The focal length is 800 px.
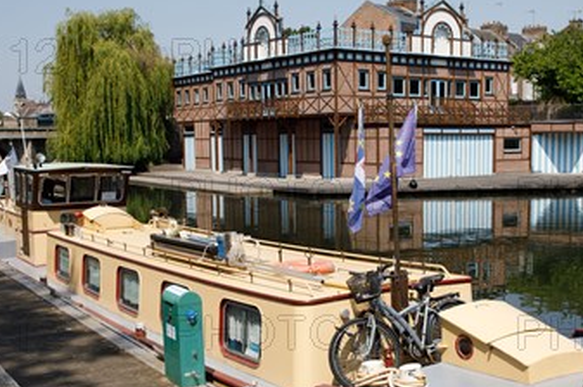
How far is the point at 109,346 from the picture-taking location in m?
12.7

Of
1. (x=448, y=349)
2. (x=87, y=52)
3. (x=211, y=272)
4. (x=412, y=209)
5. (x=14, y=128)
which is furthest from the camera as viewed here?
(x=14, y=128)

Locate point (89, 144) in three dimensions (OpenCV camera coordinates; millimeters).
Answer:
(-14643, -3531, 59397)

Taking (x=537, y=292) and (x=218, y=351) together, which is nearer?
(x=218, y=351)

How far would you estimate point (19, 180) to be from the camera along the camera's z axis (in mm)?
19535

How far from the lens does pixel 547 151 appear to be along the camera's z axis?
54533mm

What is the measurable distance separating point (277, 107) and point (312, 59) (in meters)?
4.11

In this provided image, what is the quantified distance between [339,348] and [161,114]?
59.5 meters

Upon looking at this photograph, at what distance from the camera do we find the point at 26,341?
43.4 feet

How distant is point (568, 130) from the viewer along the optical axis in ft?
177

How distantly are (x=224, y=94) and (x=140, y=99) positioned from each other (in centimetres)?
623

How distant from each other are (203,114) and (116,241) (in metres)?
47.9

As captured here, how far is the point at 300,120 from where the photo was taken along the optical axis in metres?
52.5

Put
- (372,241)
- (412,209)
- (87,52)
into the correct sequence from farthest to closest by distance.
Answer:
1. (87,52)
2. (412,209)
3. (372,241)

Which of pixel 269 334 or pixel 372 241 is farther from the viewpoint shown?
pixel 372 241

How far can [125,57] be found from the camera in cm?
5974

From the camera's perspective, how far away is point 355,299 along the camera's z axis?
400 inches

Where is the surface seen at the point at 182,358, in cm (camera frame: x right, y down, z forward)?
(-144, 218, 1054)

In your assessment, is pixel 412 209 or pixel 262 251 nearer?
pixel 262 251

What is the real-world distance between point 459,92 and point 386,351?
44.6m

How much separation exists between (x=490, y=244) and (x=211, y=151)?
37282 mm

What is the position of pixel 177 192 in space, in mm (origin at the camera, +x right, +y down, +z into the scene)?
(-7419, -28, 52843)

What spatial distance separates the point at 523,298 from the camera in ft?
68.9
